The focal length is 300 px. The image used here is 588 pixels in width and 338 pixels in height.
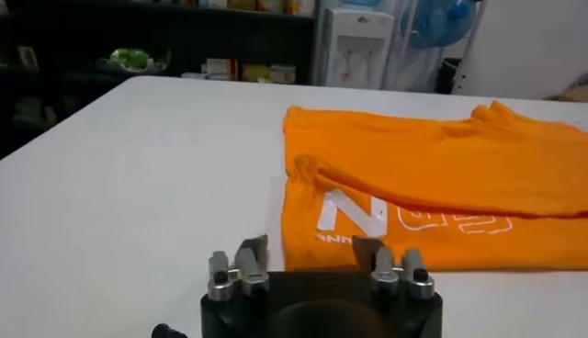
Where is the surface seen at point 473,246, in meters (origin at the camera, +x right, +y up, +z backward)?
(0.148, -0.063, -0.252)

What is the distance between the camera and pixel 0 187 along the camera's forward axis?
27.4 cm

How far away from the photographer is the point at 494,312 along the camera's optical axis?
0.660 ft

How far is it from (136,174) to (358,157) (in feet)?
0.820

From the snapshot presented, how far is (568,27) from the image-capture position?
1.818 metres

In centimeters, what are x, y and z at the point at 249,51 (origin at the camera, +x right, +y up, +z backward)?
(-28.6, 72.1, -181.2)

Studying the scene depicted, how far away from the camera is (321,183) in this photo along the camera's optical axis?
31.1cm

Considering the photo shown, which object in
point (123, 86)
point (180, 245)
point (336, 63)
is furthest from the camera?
point (336, 63)

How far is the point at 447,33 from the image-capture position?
1441 millimetres

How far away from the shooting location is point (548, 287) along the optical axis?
22.4cm

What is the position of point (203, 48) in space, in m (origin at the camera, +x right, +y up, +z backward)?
(-0.556, 0.735, -1.789)

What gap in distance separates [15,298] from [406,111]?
1.766 ft

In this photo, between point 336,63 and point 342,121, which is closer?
point 342,121

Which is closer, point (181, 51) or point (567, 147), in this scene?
point (567, 147)

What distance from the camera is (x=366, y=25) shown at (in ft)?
4.676

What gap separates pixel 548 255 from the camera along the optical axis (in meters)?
0.247

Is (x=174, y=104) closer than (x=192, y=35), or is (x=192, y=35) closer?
(x=174, y=104)

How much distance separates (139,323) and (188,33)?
6.177 feet

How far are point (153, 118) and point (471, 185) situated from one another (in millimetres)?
422

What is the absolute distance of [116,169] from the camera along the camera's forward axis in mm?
314

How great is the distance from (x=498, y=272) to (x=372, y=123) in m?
0.266

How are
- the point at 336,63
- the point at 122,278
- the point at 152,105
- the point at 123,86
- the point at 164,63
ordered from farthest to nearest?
the point at 164,63 → the point at 336,63 → the point at 123,86 → the point at 152,105 → the point at 122,278

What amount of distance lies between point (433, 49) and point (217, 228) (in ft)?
6.650
